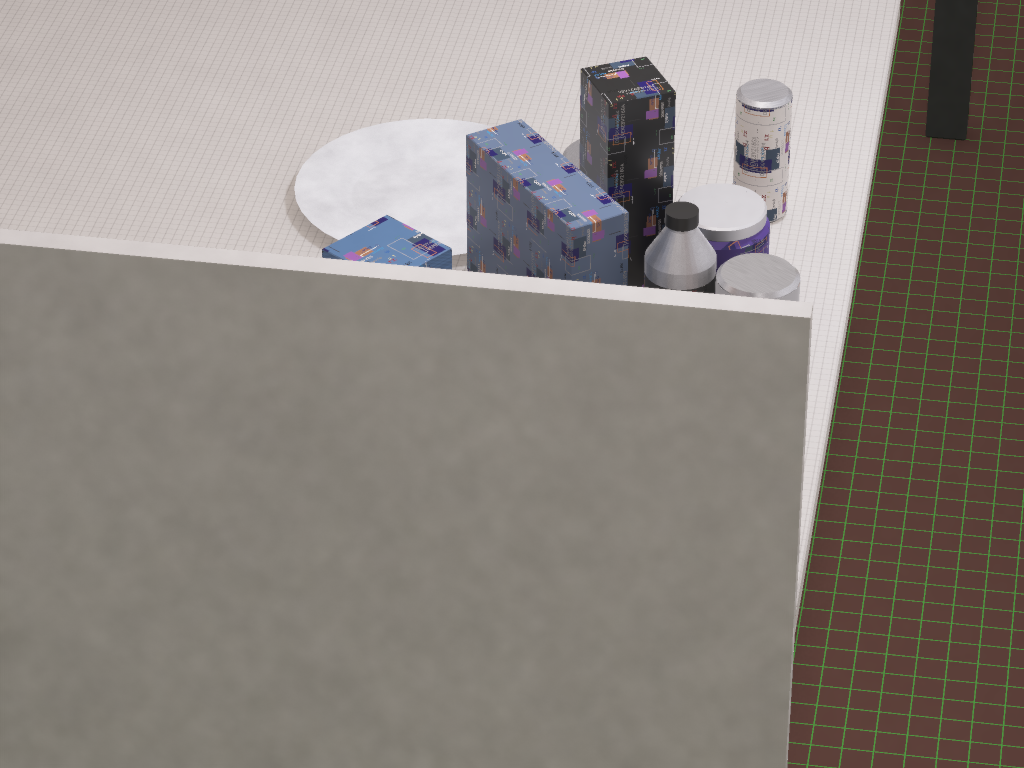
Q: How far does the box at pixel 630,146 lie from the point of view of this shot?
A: About 10.4 ft
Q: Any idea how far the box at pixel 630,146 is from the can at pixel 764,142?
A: About 0.6 ft
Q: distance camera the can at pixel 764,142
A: About 10.8 ft
